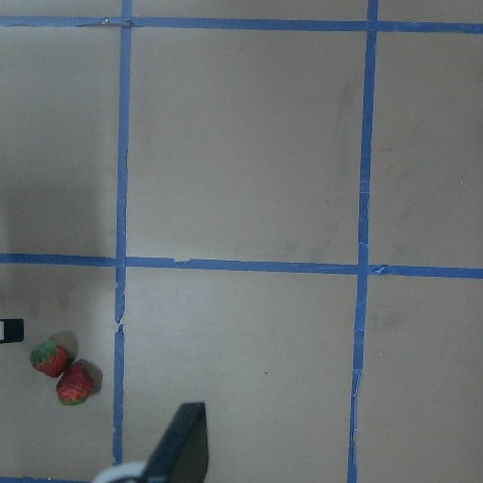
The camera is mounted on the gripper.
how far left-right is the small red strawberry seen at (48,357) relative to the hand
Roughly is fine. left by 0.28m
How far ahead, along the approach direction, is the small red strawberry seen at (48,357) from the gripper fingers? Roughly is fine. 0.29m
